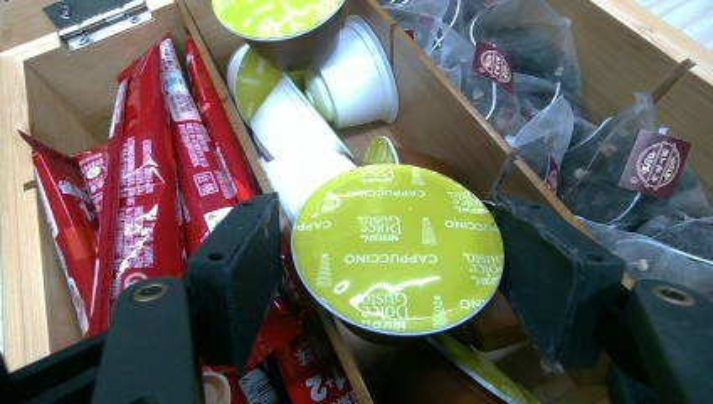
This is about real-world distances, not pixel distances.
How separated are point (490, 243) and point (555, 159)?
65 mm

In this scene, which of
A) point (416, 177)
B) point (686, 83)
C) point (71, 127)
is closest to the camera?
point (416, 177)

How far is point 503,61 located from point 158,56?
0.137 metres

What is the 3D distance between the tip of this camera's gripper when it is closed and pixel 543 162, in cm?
5.8

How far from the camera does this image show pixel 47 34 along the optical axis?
0.518 ft

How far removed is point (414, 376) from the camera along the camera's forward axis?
10.3 centimetres

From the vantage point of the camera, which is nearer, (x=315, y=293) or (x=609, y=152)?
(x=315, y=293)

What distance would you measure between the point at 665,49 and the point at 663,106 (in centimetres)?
1.9

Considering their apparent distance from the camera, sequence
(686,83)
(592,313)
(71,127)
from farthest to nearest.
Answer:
(71,127), (686,83), (592,313)

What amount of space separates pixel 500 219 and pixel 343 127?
0.103 meters

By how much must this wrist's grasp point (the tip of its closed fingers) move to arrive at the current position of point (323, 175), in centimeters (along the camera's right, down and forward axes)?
(-2.2, -1.7, 2.3)

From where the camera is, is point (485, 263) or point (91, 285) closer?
point (485, 263)

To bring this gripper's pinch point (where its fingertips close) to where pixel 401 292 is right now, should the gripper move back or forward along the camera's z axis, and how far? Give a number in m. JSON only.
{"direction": "back", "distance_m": 0.039}

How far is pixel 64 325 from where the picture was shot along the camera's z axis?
0.103 meters

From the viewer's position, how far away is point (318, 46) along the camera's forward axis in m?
0.143

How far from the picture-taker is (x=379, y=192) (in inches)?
3.72

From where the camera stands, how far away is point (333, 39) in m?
0.150

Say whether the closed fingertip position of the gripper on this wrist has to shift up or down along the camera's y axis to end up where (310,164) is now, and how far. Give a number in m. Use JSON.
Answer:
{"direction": "up", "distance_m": 0.022}

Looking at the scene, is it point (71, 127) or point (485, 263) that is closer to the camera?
point (485, 263)

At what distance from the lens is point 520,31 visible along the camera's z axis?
151 mm

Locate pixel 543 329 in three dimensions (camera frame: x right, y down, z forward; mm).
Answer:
(38, 26, 73)

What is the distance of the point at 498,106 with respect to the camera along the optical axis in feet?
0.451

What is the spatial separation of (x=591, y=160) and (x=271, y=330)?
5.01 inches

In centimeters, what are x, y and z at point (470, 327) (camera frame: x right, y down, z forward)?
(3.5, 3.9, 11.4)

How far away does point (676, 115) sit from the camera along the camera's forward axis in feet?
0.412

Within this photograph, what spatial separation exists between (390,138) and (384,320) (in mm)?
124

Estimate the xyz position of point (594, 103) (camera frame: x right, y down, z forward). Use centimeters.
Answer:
(9.9, -4.1, 15.1)
